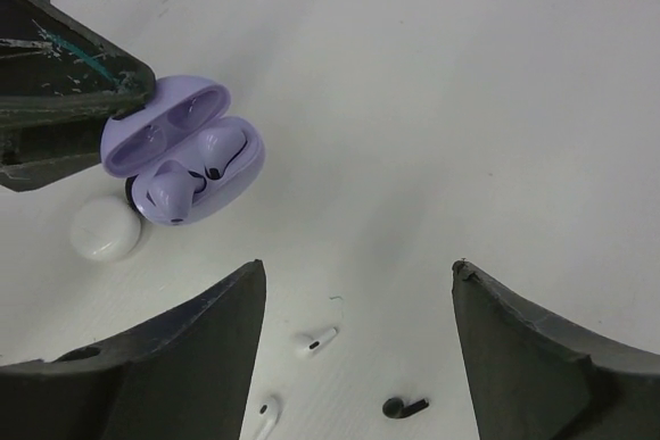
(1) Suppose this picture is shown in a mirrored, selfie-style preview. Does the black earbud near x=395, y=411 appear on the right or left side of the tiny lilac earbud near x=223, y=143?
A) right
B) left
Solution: B) left
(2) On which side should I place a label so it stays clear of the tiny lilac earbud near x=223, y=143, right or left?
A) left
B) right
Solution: B) right
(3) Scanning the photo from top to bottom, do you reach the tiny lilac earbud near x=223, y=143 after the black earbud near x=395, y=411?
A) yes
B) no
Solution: B) no
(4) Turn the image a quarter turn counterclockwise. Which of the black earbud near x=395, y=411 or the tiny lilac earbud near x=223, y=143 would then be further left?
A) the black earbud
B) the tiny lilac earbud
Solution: B) the tiny lilac earbud
